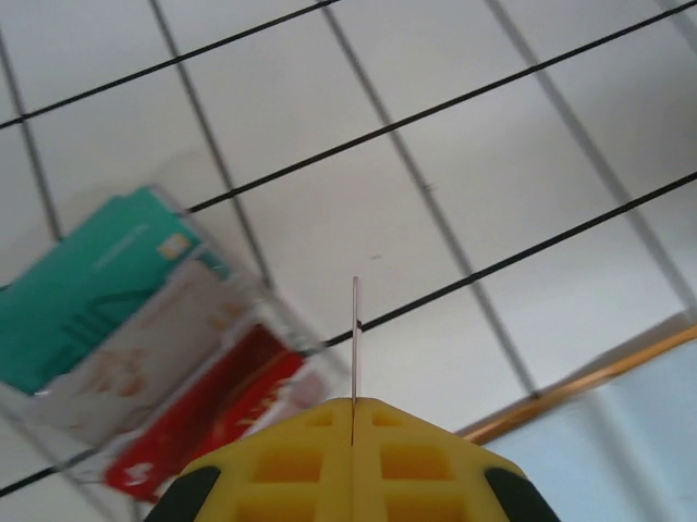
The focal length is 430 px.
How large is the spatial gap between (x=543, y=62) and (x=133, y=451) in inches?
11.85

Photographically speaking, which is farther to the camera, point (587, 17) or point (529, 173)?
point (587, 17)

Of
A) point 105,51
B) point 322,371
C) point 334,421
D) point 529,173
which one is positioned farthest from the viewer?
point 105,51

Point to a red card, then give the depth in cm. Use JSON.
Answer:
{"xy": [206, 418], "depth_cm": 17.5}

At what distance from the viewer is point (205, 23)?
274 millimetres

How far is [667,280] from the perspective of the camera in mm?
228

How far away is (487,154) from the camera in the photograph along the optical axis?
0.812ft

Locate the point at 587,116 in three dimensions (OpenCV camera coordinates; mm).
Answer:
(143, -87, 253)

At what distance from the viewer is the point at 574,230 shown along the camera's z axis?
236 millimetres

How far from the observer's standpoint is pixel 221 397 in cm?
17.6

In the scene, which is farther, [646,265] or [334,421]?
[646,265]

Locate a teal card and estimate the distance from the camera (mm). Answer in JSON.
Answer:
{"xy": [93, 288], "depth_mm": 172}

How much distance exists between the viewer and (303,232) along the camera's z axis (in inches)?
9.36

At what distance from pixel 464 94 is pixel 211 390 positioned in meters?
0.215

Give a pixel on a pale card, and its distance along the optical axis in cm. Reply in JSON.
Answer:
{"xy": [142, 365], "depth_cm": 17.3}

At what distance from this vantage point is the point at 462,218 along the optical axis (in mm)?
238

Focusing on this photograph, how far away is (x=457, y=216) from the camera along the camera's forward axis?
23.8cm

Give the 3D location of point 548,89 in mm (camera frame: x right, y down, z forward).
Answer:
(122, -105, 257)

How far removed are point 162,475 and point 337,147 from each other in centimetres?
18.5

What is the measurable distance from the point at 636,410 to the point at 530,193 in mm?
121
